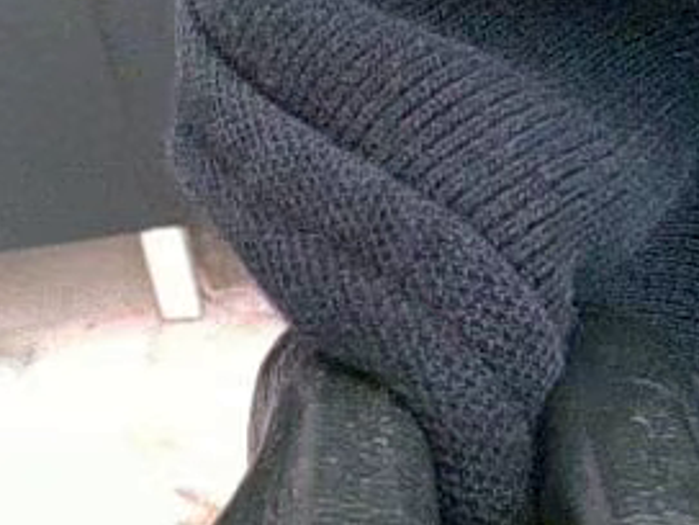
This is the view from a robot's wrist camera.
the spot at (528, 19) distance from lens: 8.1 centimetres
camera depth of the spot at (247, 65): 8.2 centimetres
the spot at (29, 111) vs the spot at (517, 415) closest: The spot at (517, 415)
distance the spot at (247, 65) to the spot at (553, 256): 2.8 centimetres
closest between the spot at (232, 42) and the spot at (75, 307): The spot at (232, 42)
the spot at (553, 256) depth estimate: 7.6 centimetres
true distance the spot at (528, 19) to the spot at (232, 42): 2.3 centimetres
